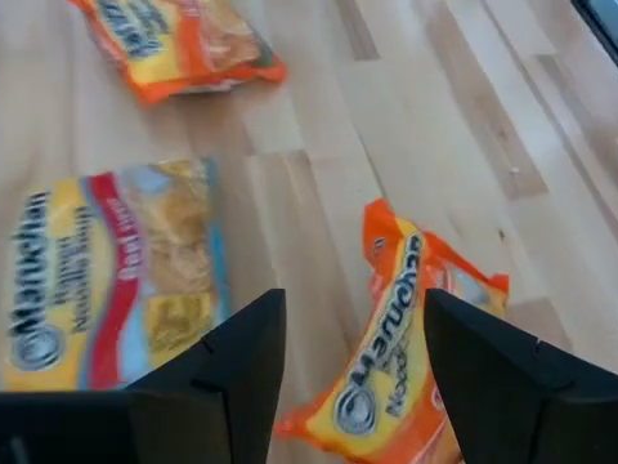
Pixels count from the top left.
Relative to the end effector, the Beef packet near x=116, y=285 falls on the left.
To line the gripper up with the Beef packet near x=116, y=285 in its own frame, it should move 11.3 cm to the left and 4.1 cm down.
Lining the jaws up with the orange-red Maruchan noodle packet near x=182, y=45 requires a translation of 10.4 cm to the left and 8.2 cm up.
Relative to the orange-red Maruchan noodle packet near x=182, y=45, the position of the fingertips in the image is lower.
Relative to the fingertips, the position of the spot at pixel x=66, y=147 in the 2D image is higher.
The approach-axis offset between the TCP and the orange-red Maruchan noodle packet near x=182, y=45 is 21.8 cm.
